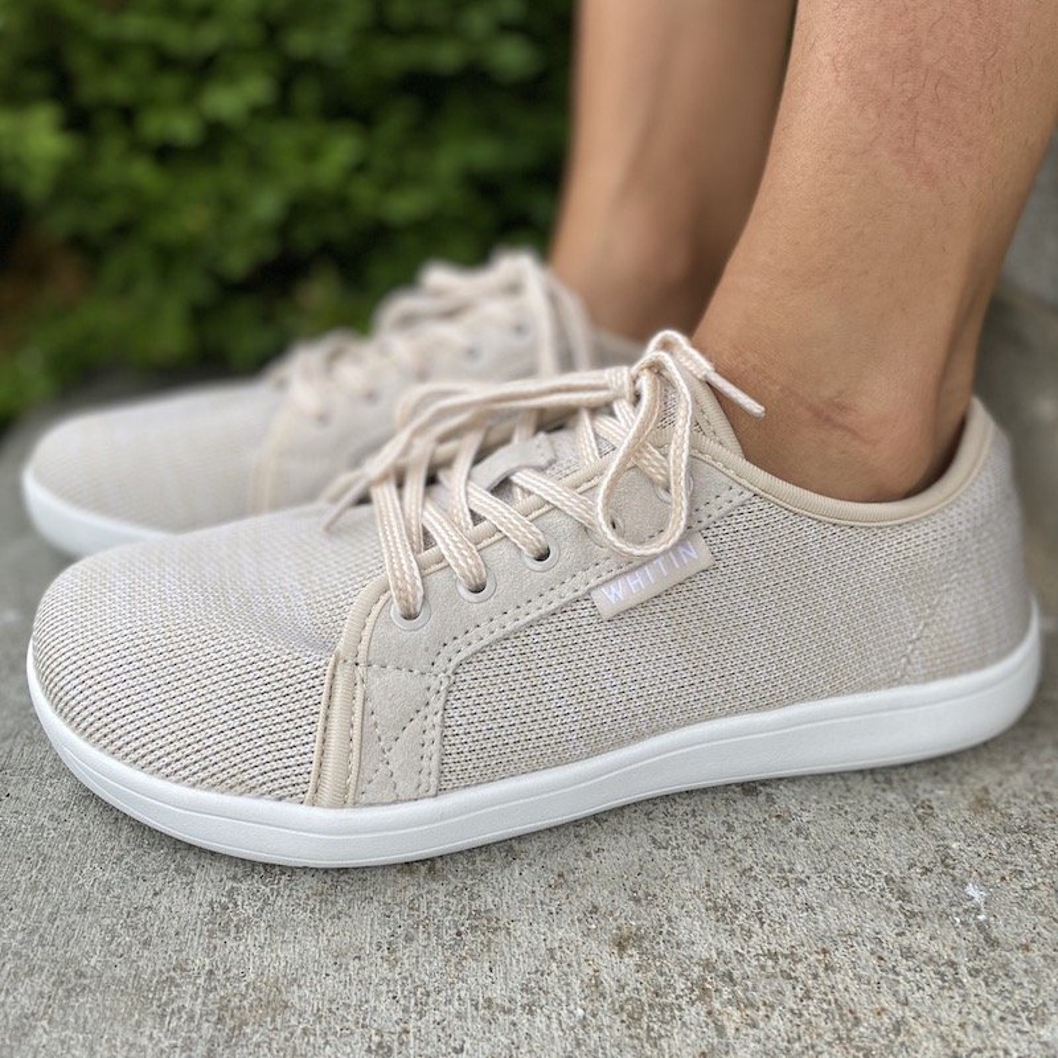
distance from camera to the shoe toe cap near 203,651, in metres? Round it.
Answer:
0.42 meters
How far is the white rubber sole near 575,783 from where the picture was taken, in metres? Round it.
Answer:
0.43 meters
The spot at 646,650: more than 0.23 meters from the lens or not? Reply YES or NO.
Answer:
YES
What distance is there between the beige sneaker near 537,627 and the white rubber sole near 575,783, in metres? Round it.
Answer:
0.04 meters
What's the camera depth reading for the beige sneaker near 537,627, in metres? Round it.
Answer:
0.42 meters
Camera distance of the spot at 140,680, in metres? Round it.
Answer:
0.42 meters
What's the camera's distance to the spot at 597,650, in metres? Round it.
Answer:
0.43 meters
In this picture, how far from the camera is the spot at 882,505, in metres? Round it.
Answer:
0.44 meters
